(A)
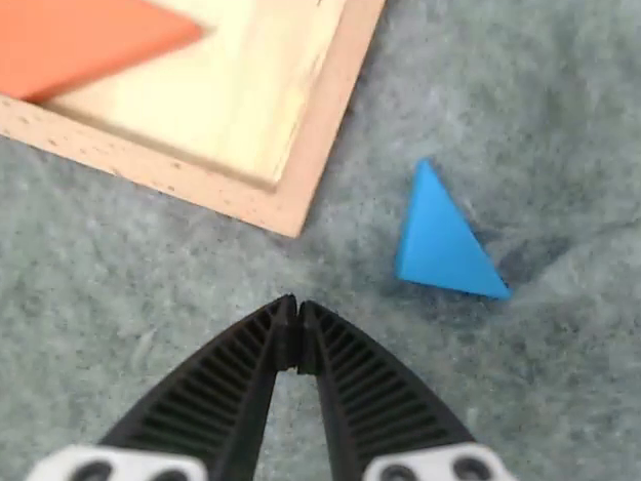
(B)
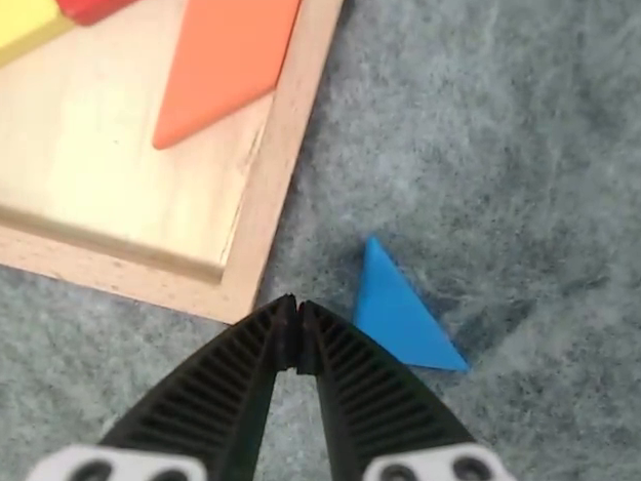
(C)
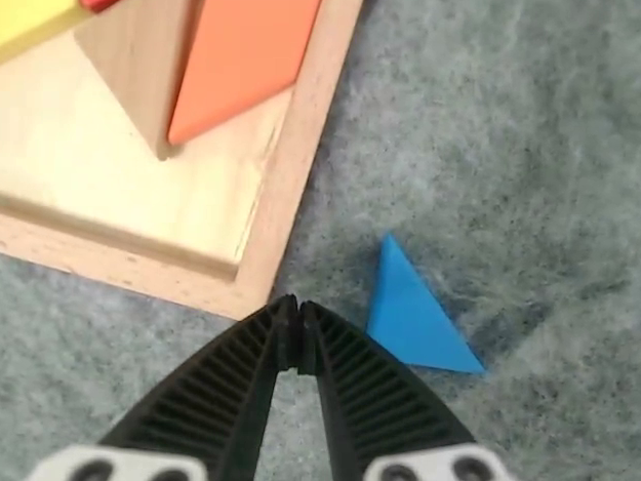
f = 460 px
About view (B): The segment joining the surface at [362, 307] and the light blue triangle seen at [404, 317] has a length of 12 millimetres.
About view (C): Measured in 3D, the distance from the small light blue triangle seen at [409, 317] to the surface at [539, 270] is 42 millimetres.
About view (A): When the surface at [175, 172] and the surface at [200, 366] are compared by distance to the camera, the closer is the surface at [200, 366].
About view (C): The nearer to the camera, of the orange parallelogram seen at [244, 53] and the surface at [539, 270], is the orange parallelogram seen at [244, 53].
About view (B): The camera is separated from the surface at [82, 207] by 125 millimetres.
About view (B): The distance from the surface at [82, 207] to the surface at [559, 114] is 133 millimetres.
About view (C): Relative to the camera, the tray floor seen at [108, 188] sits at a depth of 122 millimetres.
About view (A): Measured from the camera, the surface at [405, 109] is 135 millimetres away.
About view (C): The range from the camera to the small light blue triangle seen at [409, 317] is 125 millimetres.
